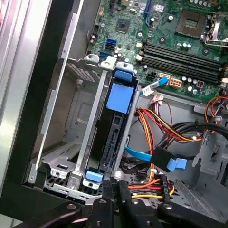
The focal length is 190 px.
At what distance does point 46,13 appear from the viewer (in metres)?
0.351

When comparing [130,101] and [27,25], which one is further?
[27,25]

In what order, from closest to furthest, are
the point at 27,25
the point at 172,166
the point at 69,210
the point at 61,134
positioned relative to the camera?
the point at 69,210
the point at 172,166
the point at 61,134
the point at 27,25

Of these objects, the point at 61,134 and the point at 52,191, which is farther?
the point at 61,134

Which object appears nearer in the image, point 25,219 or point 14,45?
point 25,219

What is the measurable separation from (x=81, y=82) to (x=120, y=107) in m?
0.175

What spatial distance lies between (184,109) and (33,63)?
0.293 metres

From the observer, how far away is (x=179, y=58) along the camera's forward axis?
12.49 inches

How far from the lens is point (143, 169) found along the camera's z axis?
0.272 meters

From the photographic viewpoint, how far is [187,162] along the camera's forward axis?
0.338 meters

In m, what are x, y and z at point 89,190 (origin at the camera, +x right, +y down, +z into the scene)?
(-0.025, 0.078, 0.190)

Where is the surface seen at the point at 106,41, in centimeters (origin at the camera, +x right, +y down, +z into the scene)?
(-1.3, -12.6, 32.6)

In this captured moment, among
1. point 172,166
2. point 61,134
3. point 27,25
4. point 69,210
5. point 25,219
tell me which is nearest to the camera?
point 69,210

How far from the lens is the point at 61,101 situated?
0.276 meters

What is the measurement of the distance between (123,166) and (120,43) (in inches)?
8.16

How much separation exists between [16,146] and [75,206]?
10.4 centimetres

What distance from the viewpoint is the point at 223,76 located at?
0.994 feet

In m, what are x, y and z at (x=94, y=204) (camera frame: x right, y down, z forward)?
(-0.011, 0.052, 0.107)

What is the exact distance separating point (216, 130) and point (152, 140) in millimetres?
87

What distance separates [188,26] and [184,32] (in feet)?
0.039

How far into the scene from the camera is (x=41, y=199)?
0.175m

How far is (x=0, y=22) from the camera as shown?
0.350 m

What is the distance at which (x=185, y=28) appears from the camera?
12.65 inches
